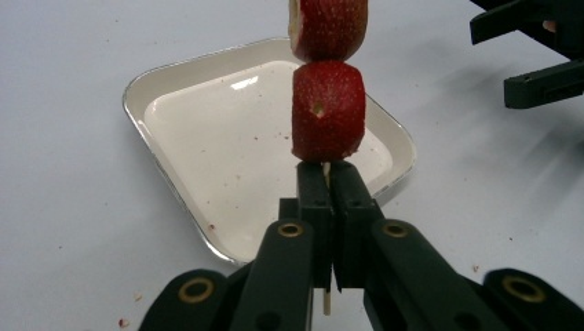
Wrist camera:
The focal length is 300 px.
* **the point at (x=310, y=193) vs the point at (x=218, y=231) farther:** the point at (x=218, y=231)
* **the point at (x=532, y=171) depth from viewpoint:** 236 millimeters
* **extra camera distance the point at (x=500, y=135) compared to the point at (x=157, y=240):** 105 millimeters
* **more remote of the point at (x=389, y=168) and the point at (x=422, y=79):** the point at (x=422, y=79)
* **Euclidean the point at (x=310, y=193)–the point at (x=500, y=135):** 248 millimeters
